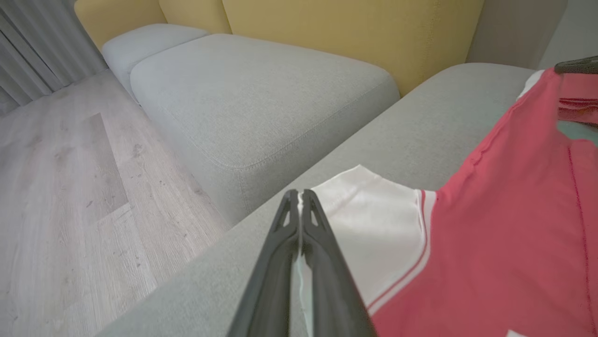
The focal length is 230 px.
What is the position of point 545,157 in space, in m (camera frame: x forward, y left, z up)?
(0.246, -0.280, 0.024)

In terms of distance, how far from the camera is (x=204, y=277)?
0.263 meters

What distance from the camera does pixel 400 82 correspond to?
0.673 metres

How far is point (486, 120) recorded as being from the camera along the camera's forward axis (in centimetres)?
34.7

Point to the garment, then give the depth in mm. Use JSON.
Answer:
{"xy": [504, 243], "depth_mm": 209}

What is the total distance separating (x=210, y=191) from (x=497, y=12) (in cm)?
95.0

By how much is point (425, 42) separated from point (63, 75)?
332.6 centimetres

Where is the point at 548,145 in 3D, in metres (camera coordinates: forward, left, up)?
(0.247, -0.286, 0.037)

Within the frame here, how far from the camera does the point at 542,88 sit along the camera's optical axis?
266 mm

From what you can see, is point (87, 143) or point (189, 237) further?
point (87, 143)

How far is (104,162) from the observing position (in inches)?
44.63

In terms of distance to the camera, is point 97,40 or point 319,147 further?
point 97,40

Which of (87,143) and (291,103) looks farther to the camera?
(87,143)

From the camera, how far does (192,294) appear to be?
0.815 feet

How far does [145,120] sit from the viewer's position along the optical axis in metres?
1.381

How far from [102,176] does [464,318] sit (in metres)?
1.385

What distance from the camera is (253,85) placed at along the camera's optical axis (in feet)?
1.970

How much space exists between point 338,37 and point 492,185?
0.702 metres
